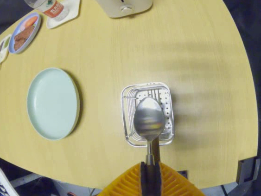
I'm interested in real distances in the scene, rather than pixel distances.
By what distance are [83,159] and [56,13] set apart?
50.5 centimetres

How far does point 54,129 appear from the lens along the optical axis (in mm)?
372

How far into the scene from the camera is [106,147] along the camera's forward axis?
1.105 ft

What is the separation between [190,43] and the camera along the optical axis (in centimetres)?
30.7

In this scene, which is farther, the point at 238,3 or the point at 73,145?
the point at 238,3

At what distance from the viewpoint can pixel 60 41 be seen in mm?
396

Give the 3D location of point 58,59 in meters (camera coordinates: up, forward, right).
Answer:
(0.127, 0.390, -0.217)

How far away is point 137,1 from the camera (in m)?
0.277

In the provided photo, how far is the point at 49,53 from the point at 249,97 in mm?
570

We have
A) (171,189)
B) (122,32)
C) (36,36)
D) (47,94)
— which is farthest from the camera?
(36,36)

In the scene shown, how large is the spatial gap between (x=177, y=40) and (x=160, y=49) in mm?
49

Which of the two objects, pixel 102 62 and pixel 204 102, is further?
pixel 102 62

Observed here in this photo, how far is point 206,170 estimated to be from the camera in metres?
0.272

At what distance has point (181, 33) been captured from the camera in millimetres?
315

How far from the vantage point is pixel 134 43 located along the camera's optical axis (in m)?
0.339

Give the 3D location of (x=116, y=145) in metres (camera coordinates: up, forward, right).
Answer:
(-0.126, 0.331, -0.036)

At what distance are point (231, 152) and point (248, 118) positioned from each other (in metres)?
0.100
